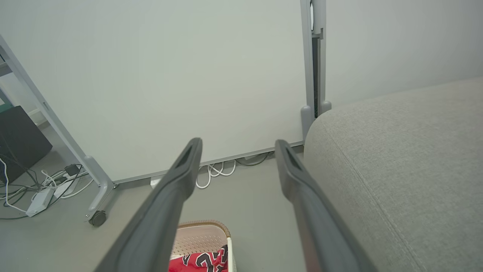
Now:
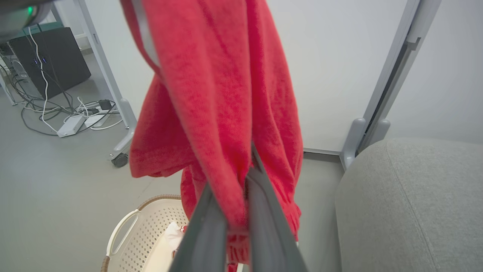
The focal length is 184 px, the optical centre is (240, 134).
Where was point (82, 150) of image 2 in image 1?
[57, 221]
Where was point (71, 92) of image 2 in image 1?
[35, 168]
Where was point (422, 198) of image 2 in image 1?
[351, 147]
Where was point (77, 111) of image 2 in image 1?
[44, 185]
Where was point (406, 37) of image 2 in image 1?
[313, 31]
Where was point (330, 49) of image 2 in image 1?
[257, 57]
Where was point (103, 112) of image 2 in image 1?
[71, 178]
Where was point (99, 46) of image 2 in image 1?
[50, 112]
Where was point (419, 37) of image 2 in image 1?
[321, 28]
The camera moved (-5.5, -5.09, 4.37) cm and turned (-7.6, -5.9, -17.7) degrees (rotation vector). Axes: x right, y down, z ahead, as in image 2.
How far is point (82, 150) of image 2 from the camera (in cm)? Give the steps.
Match in image 1: (57, 221)
Lens distortion: too large to triangulate
Estimated depth ≈ 89.7 cm
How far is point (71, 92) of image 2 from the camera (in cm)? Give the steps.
Match in image 1: (35, 168)
Lens distortion: too large to triangulate
Estimated depth ≈ 143.0 cm
